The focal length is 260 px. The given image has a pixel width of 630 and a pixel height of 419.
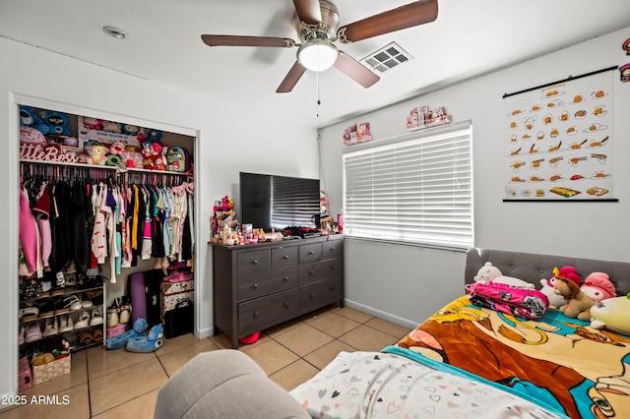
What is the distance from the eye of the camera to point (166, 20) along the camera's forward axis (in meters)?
1.58

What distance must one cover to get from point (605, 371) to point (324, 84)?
8.34 ft

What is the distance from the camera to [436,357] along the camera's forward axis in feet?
3.80

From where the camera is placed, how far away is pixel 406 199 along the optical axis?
9.44 feet

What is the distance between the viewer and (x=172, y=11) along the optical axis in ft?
4.94

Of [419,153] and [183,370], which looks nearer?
[183,370]

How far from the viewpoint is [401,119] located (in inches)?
112

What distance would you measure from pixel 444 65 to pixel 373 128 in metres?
1.07

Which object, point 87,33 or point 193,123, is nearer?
point 87,33

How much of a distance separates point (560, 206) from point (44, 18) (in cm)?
368

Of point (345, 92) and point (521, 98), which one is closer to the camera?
point (521, 98)

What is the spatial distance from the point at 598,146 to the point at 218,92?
10.3ft

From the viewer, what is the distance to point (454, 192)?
2500mm

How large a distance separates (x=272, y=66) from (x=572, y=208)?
2525mm

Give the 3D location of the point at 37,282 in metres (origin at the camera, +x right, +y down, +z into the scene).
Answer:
(-2.33, 0.62, 2.16)

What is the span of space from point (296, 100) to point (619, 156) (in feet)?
8.55

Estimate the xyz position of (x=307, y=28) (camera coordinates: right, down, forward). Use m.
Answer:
(-0.04, -1.06, 1.50)

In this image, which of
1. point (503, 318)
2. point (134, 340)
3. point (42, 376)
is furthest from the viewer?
point (134, 340)

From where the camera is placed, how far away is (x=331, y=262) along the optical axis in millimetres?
3217

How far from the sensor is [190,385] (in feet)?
2.04

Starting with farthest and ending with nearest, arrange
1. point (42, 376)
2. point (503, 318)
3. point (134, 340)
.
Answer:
point (134, 340)
point (42, 376)
point (503, 318)

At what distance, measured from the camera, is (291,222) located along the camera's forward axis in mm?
3143

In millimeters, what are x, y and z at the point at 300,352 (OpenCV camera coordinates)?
(-130, 1301, 2328)
